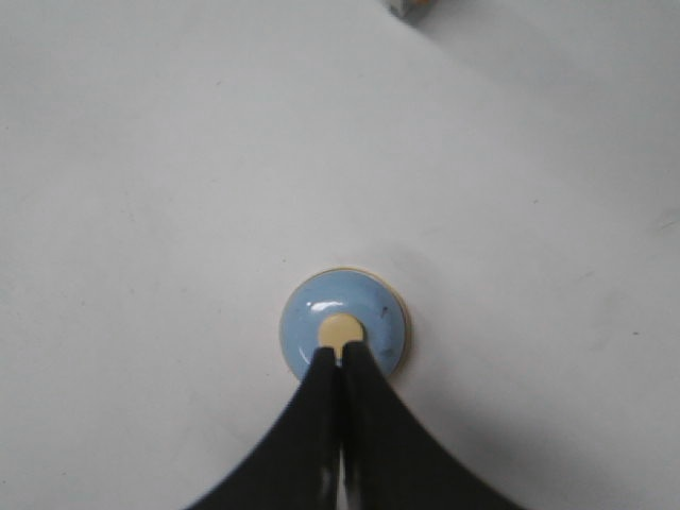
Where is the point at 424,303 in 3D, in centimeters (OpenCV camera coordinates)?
(4.5, 3.1, 26.6)

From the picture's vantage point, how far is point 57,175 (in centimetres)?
28.0

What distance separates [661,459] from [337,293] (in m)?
0.177

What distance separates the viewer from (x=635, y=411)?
10.07 inches

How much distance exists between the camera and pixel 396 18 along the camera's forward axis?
28.5 cm

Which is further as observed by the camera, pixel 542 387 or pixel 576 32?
pixel 576 32

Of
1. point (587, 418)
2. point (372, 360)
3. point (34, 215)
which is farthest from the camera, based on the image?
point (34, 215)

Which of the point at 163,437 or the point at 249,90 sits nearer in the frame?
the point at 163,437

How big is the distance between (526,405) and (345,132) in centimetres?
16.5

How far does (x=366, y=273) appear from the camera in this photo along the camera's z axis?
269 millimetres

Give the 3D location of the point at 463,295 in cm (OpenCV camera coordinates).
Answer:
(6.4, 2.7, 26.6)

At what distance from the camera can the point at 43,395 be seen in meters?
0.265

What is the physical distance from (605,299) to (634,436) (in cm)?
6.6

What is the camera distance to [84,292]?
27.1cm

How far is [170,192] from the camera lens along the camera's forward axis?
0.277m

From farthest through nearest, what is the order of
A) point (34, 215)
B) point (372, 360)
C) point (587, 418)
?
point (34, 215)
point (587, 418)
point (372, 360)

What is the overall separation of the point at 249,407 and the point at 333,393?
18.4cm

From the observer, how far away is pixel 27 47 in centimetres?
28.9

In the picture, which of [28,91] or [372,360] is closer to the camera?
[372,360]

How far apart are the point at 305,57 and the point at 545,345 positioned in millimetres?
195

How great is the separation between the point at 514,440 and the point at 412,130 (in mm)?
164

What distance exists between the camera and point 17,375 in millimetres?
266

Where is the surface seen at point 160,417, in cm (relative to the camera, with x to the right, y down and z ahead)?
(-8.7, 8.7, 26.2)
